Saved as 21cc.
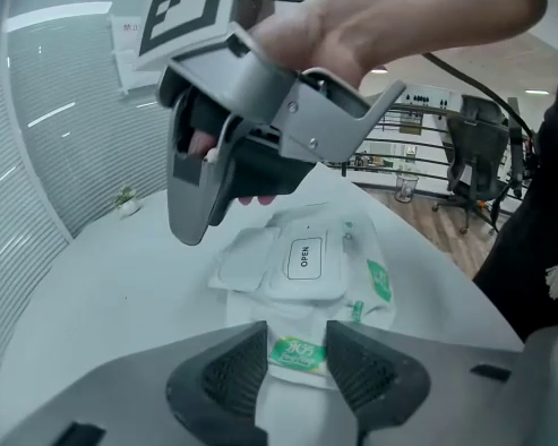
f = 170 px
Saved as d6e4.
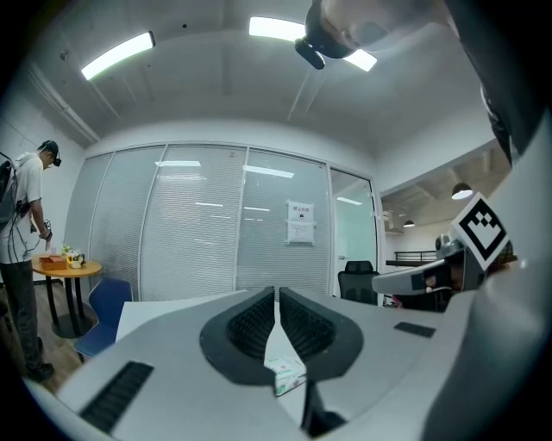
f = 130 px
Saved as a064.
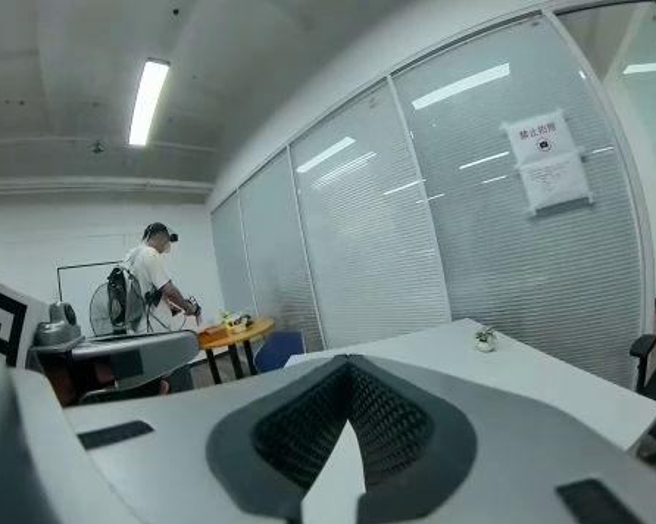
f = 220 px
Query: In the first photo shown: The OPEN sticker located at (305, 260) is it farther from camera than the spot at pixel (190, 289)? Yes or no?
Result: No
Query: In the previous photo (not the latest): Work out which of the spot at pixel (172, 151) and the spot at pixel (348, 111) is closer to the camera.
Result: The spot at pixel (172, 151)
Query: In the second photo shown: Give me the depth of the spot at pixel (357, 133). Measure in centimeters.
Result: 202.1 cm
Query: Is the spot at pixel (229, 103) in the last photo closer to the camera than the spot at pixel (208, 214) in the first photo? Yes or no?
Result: No
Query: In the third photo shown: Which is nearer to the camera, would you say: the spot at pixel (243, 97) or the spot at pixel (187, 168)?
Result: The spot at pixel (243, 97)
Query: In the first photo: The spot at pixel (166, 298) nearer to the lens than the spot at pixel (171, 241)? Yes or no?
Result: Yes
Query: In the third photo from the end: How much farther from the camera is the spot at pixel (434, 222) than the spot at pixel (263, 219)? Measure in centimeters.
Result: 106.5 cm
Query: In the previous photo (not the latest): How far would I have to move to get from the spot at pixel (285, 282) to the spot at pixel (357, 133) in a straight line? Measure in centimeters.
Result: 292.7 cm
